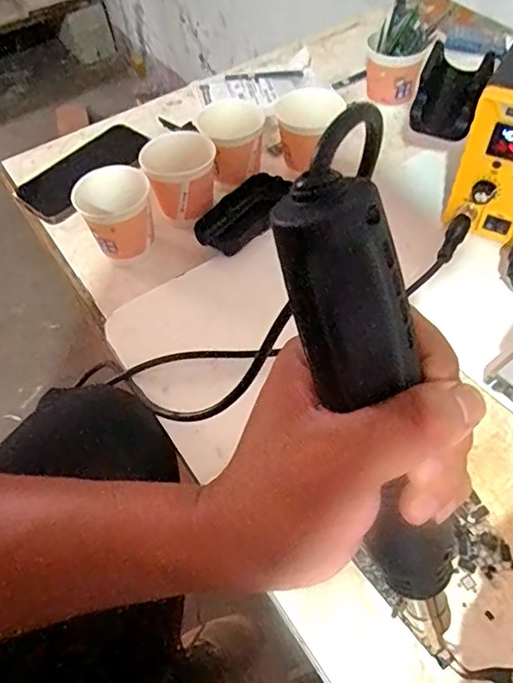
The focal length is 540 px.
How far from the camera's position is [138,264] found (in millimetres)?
529

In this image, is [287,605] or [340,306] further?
[287,605]

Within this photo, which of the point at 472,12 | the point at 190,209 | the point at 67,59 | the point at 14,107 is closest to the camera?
the point at 190,209

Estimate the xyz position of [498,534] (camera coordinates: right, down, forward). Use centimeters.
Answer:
(15.4, 12.3, 34.8)

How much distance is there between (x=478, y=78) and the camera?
0.454 meters

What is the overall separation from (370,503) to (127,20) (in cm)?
219.8

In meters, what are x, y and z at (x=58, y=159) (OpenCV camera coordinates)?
(-0.232, -0.214, 0.635)

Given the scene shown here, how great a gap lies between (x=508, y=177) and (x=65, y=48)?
222.6cm

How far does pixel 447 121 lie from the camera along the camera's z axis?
47.6cm

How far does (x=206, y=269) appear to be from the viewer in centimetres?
50.5

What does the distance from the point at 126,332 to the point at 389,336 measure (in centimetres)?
32.3

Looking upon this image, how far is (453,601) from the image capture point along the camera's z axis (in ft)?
1.069

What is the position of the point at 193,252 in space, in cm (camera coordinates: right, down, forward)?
(-6.1, -8.7, 52.7)

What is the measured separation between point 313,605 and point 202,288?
0.897 ft

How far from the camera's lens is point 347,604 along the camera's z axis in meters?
0.329

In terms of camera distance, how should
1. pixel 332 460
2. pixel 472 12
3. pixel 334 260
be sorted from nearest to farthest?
pixel 334 260 → pixel 332 460 → pixel 472 12

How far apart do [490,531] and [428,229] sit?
36.9 centimetres

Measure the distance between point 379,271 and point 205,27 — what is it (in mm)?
1587

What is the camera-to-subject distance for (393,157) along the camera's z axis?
0.607 m

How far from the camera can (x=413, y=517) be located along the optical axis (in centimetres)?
20.7

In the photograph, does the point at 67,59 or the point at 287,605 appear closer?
the point at 287,605

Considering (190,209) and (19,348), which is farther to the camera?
(19,348)

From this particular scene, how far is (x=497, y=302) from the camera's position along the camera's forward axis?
46.7 centimetres
